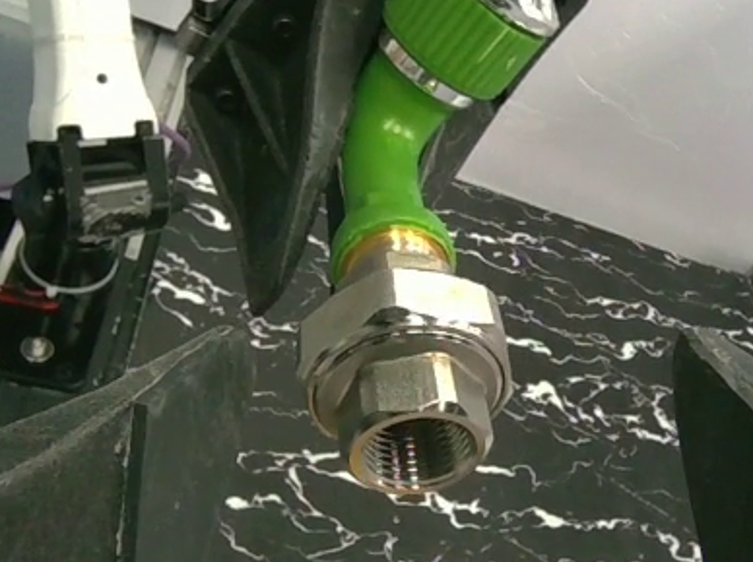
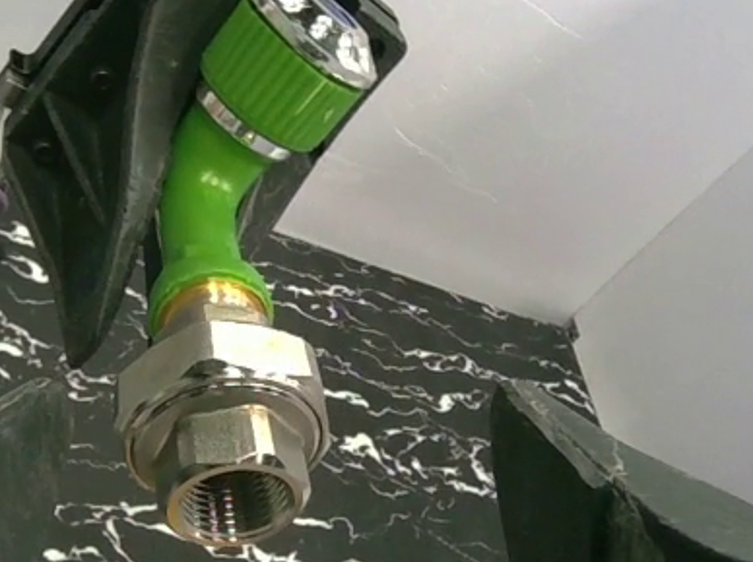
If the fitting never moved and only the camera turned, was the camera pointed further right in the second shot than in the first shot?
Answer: yes
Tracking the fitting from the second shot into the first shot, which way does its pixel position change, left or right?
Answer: right
